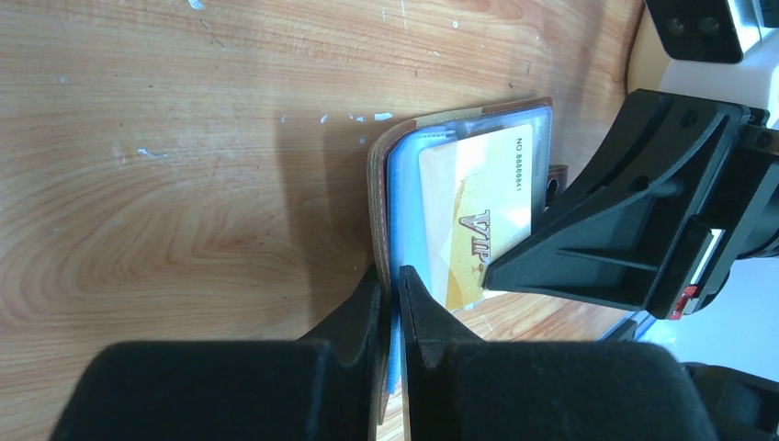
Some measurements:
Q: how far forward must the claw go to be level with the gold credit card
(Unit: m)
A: roughly 0.048 m
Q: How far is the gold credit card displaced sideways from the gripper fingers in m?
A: right: 0.035 m
